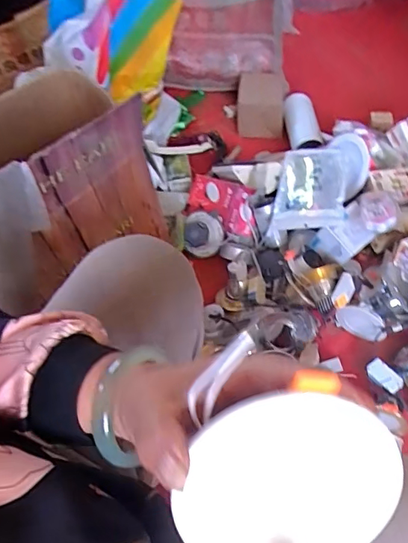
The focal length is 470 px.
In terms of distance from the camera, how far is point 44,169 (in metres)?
0.623

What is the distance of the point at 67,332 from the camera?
31.3 centimetres

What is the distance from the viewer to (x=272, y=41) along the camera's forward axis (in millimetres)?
1197

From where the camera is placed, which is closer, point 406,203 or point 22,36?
point 406,203

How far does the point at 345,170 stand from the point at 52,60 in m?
0.799

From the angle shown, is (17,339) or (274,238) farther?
(274,238)

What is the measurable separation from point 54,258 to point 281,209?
470 millimetres

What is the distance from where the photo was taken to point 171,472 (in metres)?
0.177

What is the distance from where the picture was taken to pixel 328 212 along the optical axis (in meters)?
0.903

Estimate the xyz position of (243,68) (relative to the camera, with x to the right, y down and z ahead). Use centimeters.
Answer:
(10.8, -48.8, 123.6)

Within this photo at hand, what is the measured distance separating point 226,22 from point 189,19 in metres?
0.104

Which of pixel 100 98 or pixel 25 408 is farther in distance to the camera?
pixel 100 98

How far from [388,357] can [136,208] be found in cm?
54.0

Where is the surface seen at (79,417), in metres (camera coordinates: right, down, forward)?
(-0.073, 0.089, 0.285)

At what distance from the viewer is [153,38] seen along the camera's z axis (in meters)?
1.156

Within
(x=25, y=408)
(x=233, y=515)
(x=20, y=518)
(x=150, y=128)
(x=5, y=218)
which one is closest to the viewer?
(x=233, y=515)

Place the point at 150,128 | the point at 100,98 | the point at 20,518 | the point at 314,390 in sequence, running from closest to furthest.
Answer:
1. the point at 314,390
2. the point at 20,518
3. the point at 100,98
4. the point at 150,128

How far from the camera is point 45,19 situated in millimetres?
1246

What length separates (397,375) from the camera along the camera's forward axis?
777mm

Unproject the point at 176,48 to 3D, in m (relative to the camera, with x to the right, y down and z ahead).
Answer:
(-0.056, -0.550, 1.312)

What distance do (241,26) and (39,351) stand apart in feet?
3.806

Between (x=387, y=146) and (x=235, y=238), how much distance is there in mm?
390

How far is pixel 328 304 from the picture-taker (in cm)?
85.9
